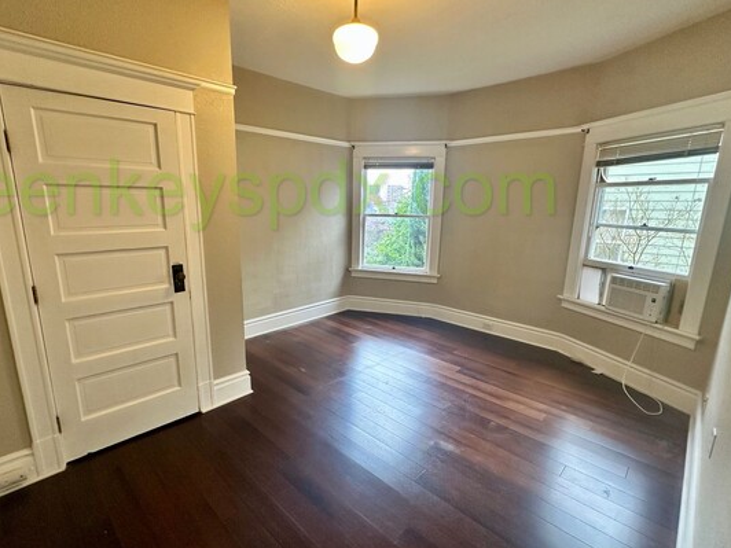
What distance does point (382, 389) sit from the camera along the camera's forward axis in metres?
2.85

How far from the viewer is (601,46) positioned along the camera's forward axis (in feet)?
9.94

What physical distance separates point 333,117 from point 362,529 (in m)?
4.06

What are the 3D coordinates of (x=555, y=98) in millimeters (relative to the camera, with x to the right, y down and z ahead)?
(1763, -1651, 3625)

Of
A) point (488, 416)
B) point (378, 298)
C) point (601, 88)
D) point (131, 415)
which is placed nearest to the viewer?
point (131, 415)

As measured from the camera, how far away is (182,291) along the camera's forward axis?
2194 millimetres

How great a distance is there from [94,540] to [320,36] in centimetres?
336

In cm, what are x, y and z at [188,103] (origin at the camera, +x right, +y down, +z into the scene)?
(-106, -101, 208)

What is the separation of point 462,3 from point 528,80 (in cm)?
170

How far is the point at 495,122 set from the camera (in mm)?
4032

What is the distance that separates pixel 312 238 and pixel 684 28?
3.49 metres

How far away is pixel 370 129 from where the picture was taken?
4.51 m

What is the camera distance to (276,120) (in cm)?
373

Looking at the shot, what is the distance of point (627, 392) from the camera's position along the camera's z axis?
9.99 feet

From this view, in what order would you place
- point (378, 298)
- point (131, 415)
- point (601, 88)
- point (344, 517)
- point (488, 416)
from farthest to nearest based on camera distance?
1. point (378, 298)
2. point (601, 88)
3. point (488, 416)
4. point (131, 415)
5. point (344, 517)

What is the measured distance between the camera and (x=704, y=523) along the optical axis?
1468mm

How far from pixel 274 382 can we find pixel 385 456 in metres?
1.16

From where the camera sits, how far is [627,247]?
3.26m

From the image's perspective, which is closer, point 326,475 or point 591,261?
point 326,475

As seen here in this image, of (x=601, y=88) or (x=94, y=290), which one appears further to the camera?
(x=601, y=88)

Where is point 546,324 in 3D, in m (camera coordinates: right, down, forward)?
(1.81, 0.53, 3.87)

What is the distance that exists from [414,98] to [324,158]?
1261 mm
